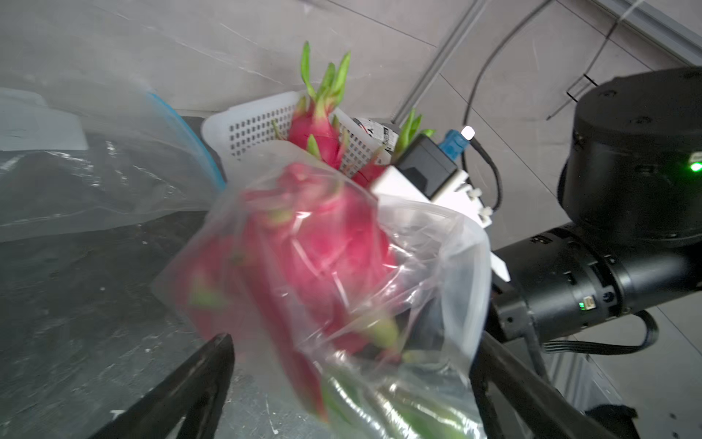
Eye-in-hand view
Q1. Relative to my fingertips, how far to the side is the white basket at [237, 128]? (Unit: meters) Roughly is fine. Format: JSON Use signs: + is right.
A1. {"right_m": -0.16}

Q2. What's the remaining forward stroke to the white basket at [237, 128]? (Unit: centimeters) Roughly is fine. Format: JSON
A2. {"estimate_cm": 30}

